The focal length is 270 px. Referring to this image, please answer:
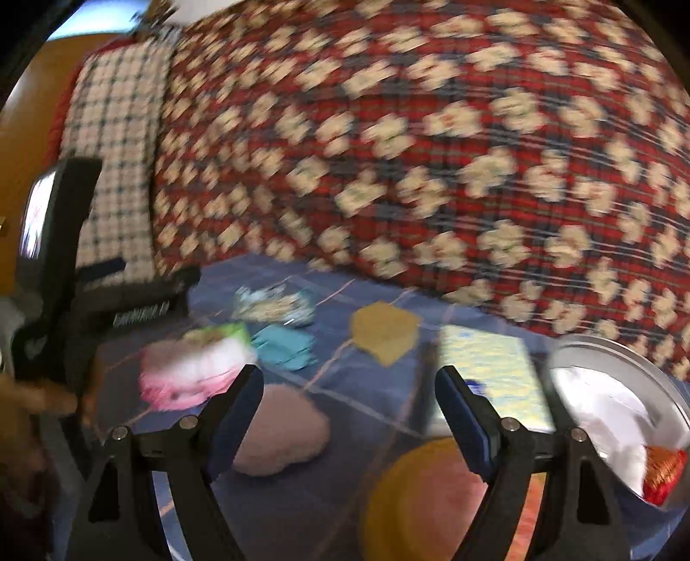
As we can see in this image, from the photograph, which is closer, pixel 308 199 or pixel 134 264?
pixel 308 199

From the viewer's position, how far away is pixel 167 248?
0.72m

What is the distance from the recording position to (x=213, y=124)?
1.595 ft

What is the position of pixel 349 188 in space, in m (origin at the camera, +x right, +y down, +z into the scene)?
(0.002, -0.180, 0.415)

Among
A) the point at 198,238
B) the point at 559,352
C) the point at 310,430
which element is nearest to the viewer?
the point at 310,430

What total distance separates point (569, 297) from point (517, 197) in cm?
18.8

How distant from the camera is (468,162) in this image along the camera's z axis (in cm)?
31.4

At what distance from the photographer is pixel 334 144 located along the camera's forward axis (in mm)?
392

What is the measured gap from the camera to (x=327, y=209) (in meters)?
0.45

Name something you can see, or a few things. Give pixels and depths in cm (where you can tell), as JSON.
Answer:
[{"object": "sheet", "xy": [345, 397], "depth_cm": 22.4}, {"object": "crinkled wrapper", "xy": [272, 307], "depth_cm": 29.8}, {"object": "teal cloth", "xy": [285, 345], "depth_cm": 25.7}, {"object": "metal bowl", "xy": [666, 384]}]

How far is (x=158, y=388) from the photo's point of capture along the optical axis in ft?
0.53

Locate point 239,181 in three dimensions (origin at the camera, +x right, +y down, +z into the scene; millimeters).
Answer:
(-256, -274, 546)

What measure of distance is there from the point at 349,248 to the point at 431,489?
0.41m

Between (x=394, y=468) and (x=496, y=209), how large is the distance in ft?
1.17

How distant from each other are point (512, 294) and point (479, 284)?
0.192 feet

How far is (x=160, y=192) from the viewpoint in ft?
2.19

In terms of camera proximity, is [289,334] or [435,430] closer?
[435,430]

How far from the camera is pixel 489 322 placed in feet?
1.22
